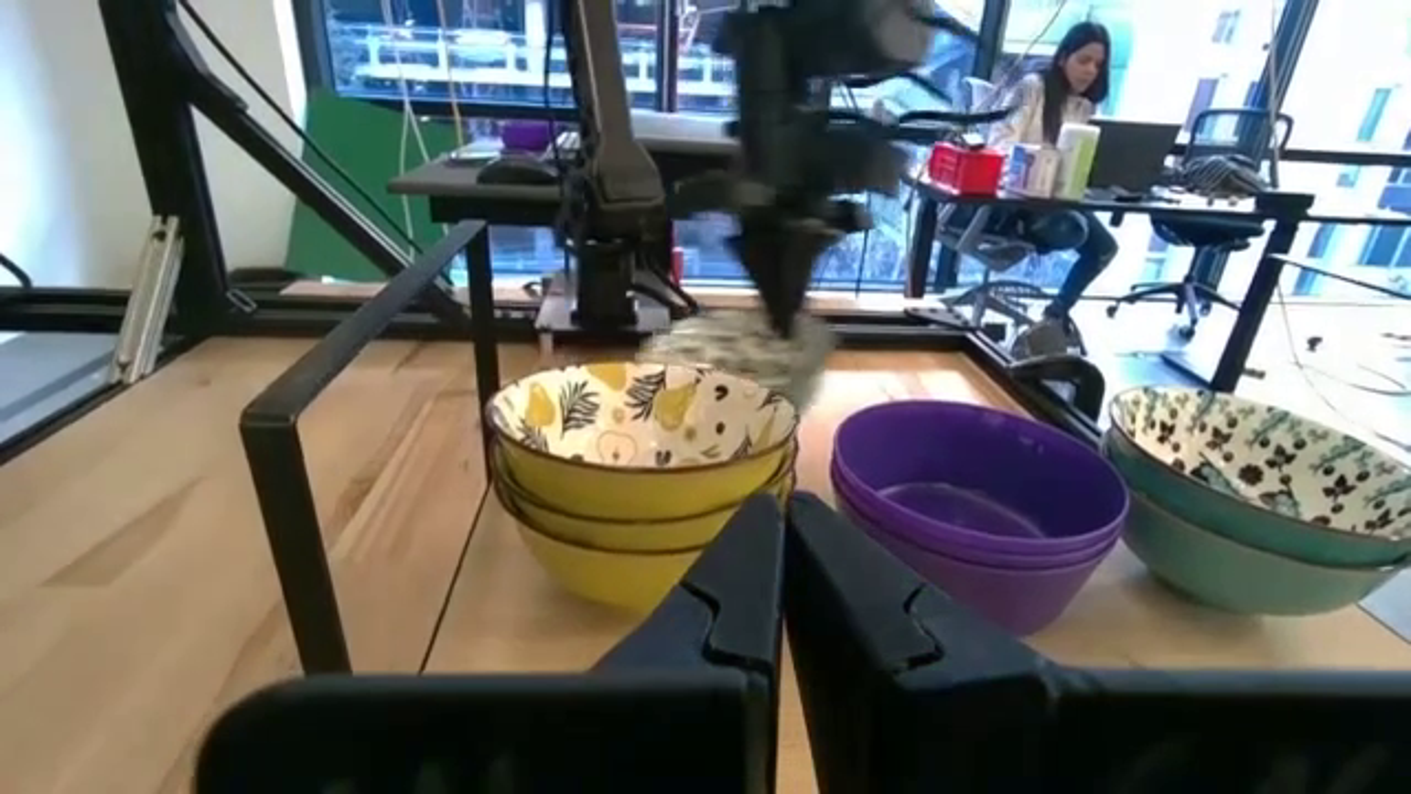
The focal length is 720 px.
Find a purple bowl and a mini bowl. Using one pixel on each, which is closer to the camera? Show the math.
Purple bowl: at (966, 475), depth ≈ 34.9 cm
Mini bowl: at (1237, 576), depth ≈ 27.7 cm
Comparison: 27.7 < 34.9
Answer: mini bowl
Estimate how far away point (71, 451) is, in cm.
44.9
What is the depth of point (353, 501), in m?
0.42
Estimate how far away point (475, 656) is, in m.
0.27
